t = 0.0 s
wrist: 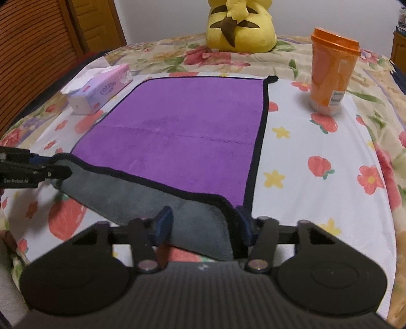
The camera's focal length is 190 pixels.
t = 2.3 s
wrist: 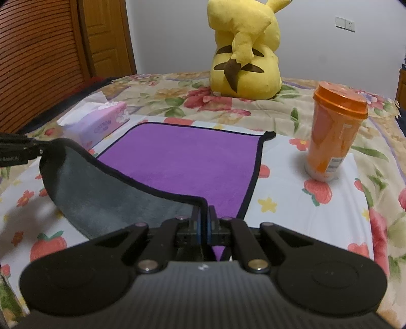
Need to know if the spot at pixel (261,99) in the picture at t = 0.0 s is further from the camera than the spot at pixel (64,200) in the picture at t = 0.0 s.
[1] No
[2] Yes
2

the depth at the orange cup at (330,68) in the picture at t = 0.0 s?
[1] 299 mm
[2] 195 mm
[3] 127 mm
2

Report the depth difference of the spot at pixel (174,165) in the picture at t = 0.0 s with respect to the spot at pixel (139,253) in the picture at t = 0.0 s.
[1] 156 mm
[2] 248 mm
1

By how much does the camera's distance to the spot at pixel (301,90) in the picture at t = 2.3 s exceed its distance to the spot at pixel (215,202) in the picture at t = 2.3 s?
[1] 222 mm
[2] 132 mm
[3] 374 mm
3

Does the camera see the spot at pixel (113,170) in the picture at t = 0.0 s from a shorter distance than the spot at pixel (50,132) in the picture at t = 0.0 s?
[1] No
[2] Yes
2

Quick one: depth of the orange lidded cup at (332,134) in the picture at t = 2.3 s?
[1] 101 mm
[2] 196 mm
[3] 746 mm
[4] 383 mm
2

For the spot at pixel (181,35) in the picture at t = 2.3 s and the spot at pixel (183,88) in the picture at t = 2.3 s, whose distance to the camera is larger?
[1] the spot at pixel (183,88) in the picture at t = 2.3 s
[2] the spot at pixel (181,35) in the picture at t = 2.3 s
2

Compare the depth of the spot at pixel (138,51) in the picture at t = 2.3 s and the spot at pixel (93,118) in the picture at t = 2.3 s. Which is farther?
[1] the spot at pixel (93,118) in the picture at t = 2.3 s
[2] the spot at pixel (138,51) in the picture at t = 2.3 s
2

